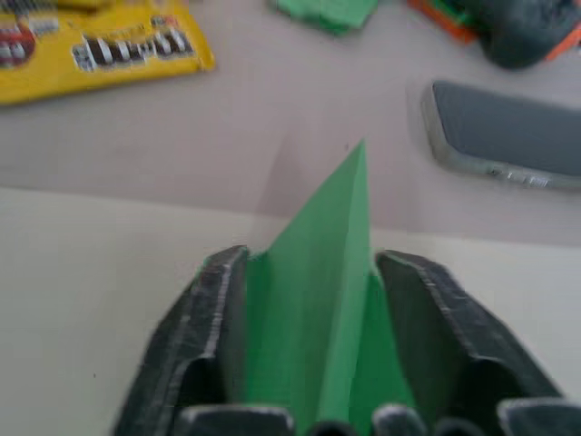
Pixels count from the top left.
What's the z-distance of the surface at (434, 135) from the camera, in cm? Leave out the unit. 21.2
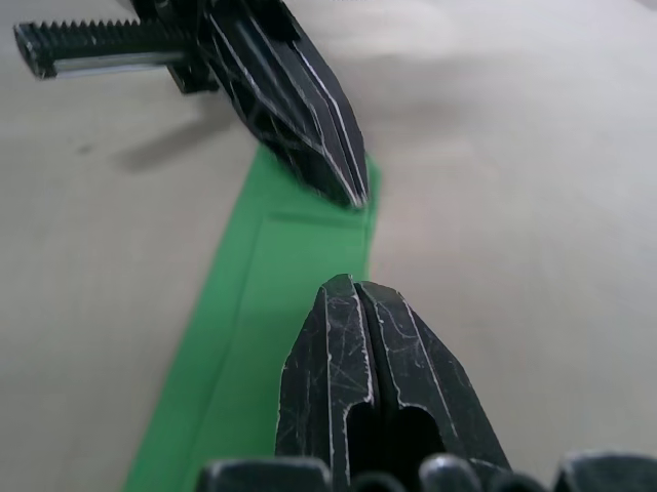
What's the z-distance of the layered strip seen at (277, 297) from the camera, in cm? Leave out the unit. 10.3
